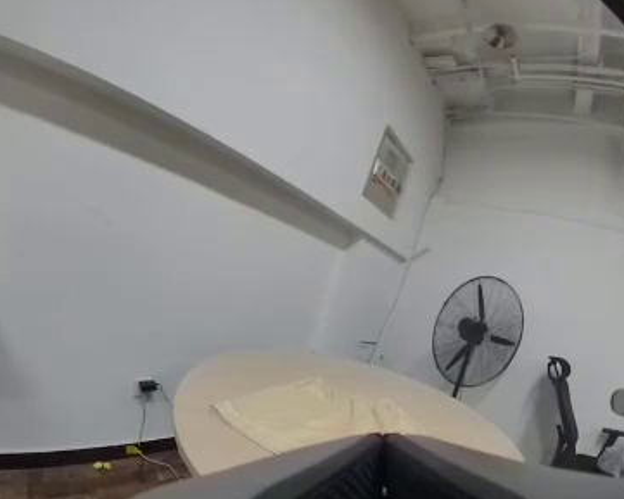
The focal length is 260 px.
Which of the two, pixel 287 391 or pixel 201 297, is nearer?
pixel 287 391

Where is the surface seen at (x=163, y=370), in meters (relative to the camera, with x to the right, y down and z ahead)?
(-0.708, 0.508, 1.100)

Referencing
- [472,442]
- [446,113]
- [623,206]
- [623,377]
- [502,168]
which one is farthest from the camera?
[446,113]

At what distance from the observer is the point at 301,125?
4.196 ft

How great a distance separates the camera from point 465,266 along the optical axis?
1.834 meters

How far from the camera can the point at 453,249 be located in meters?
1.950

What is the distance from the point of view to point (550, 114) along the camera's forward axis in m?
1.597

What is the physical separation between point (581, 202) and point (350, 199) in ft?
5.824

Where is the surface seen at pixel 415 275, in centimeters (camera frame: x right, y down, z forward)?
(87.4, 20.3, 210.0)

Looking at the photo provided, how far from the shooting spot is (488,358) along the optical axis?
1.354 m

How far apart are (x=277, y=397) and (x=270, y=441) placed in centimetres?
18.3

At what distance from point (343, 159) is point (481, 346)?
1.466m

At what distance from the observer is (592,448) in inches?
28.88

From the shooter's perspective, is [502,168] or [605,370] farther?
[502,168]

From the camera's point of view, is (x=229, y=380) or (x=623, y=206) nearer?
(x=229, y=380)

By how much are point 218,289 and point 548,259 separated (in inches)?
84.69

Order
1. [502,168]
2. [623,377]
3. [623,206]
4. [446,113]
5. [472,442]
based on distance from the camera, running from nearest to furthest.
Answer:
1. [472,442]
2. [623,377]
3. [623,206]
4. [502,168]
5. [446,113]

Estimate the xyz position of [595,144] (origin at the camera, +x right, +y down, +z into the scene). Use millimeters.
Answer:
(2187, -1058, 1338)

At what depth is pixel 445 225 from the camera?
2076mm

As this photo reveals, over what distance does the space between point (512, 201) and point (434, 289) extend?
0.993 metres

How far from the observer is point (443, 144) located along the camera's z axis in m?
2.288

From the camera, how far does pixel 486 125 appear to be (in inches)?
81.65

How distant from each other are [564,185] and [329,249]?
191.8 cm
